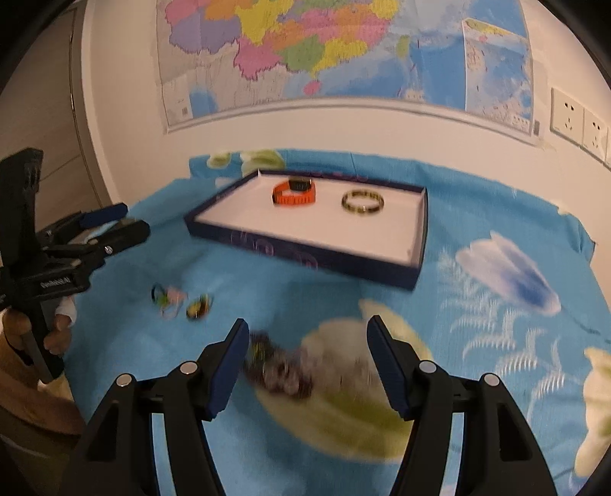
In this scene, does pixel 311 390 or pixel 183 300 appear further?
pixel 183 300

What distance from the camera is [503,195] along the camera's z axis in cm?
28.7

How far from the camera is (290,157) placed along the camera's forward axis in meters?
0.445

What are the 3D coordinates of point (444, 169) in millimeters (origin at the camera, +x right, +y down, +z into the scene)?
(240, -165, 333)

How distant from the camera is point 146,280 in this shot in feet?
0.785

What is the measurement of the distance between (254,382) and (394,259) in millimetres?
176

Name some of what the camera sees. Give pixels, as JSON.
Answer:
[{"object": "beaded bracelet", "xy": [279, 368]}]

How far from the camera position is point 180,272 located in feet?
0.803

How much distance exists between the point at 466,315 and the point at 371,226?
0.156 meters

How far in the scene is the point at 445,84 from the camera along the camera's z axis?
0.245 m

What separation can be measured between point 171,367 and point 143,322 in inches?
2.82

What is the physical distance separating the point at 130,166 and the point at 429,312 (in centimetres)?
118.7

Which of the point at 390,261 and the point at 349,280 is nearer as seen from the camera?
the point at 390,261

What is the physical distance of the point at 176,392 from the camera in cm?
5.8

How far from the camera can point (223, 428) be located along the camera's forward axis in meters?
0.120

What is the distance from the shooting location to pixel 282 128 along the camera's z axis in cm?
42.9

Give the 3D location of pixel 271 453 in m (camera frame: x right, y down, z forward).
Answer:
(-0.022, 0.115, 0.107)
